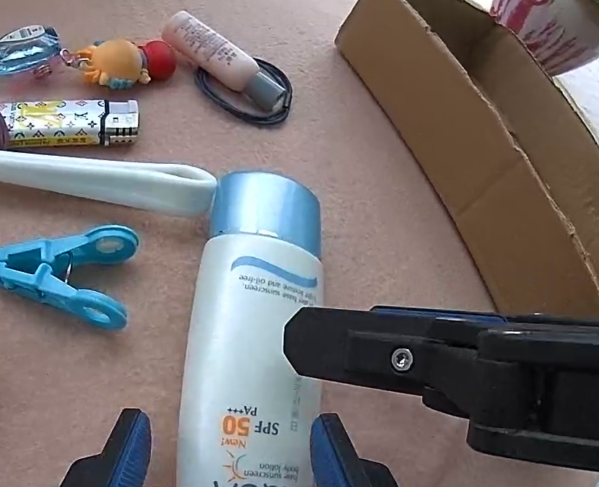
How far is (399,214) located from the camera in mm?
228

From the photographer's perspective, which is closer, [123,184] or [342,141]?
[123,184]

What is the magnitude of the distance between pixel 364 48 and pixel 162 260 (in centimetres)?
19.6

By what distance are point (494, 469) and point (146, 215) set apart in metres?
0.195

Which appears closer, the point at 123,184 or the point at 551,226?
the point at 123,184

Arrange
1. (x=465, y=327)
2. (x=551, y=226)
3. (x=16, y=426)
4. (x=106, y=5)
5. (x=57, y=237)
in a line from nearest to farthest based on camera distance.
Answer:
(x=465, y=327) → (x=16, y=426) → (x=57, y=237) → (x=551, y=226) → (x=106, y=5)

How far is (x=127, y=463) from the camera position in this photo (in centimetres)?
8.3

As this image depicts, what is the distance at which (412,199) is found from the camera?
0.239m

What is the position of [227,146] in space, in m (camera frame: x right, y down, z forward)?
(-0.032, -0.045, 0.199)

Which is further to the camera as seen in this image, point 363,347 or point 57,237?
point 57,237

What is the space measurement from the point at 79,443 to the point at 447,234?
0.206m

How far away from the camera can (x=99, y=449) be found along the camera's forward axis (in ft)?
0.380

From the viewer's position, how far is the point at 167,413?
131 mm

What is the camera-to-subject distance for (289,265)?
143 millimetres

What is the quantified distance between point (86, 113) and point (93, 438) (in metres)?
0.127

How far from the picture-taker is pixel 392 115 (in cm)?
26.4

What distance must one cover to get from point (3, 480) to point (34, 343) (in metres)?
0.047

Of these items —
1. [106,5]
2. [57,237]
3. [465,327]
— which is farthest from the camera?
[106,5]

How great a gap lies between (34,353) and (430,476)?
0.526 feet

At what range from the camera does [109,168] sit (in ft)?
0.484

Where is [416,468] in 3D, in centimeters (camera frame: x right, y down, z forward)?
(5.1, 8.9, 16.1)

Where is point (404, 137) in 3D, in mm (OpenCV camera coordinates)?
(64, -65, 260)

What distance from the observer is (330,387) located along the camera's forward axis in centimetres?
16.2
